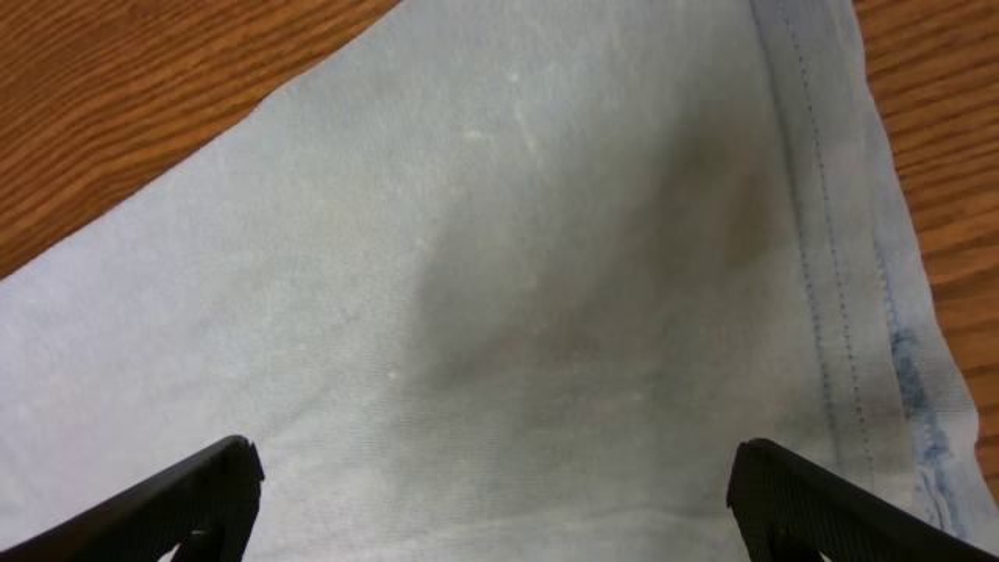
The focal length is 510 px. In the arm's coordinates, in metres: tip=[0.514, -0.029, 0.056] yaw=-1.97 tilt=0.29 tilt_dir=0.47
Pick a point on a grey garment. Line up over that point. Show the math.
Grey garment: pixel (525, 270)
Going straight down, the gripper lands at: (539, 350)
Error right in the image ≈ -0.005 m
Error up in the image ≈ 0.024 m
Image right, in the arm's axes = (cos(yaw), sin(yaw)) = (cos(-1.97), sin(-1.97)) = (-0.389, -0.921)
Image up, in the arm's axes = (-sin(yaw), cos(yaw)) = (0.921, -0.389)
Move = error right × image right + error up × image up = -0.005 × (-0.389, -0.921) + 0.024 × (0.921, -0.389) = (0.024, -0.005) m
New position = tip + move = (0.514, -0.029) + (0.024, -0.005) = (0.538, -0.034) m
Distance to move = √(0.024² + (-0.005)²) = 0.025 m
Lined up before moving (within 0.02 m)? 0.025 ≥ 0.02, so no
